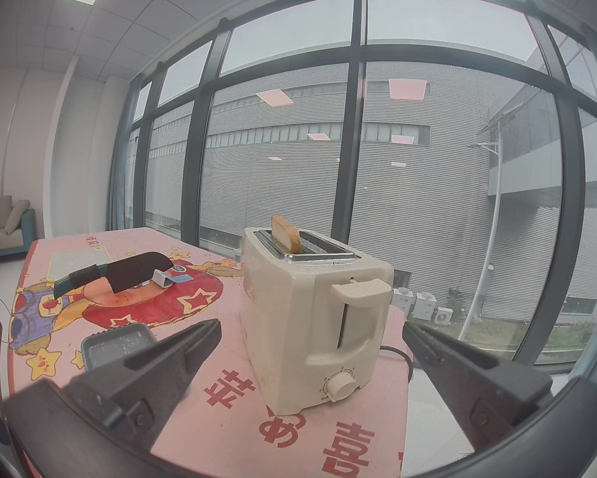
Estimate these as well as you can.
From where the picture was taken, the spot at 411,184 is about 95.3 cm away.
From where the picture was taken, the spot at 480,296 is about 84.2 cm away.
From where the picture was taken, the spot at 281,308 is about 14.8 cm away.
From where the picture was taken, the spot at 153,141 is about 220.8 cm away.
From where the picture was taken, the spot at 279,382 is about 15.3 cm away.
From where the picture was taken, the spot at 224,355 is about 23.7 cm away.
